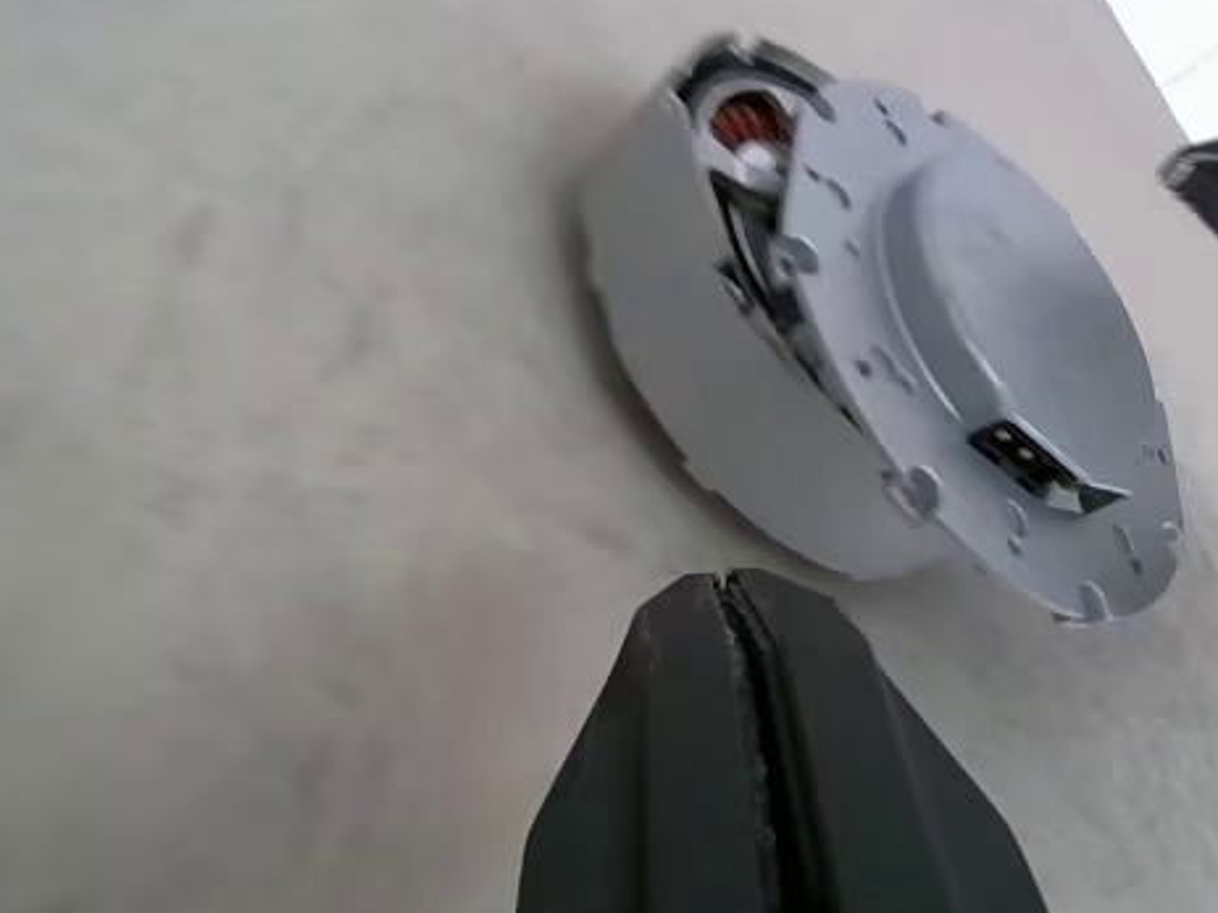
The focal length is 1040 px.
- Is the motor housing small enough across to fit a 300 millimeters opening? Return JSON.
- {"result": true}
- What depth does the camera see the motor housing at? Answer in mm. Return JSON.
- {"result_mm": 167}
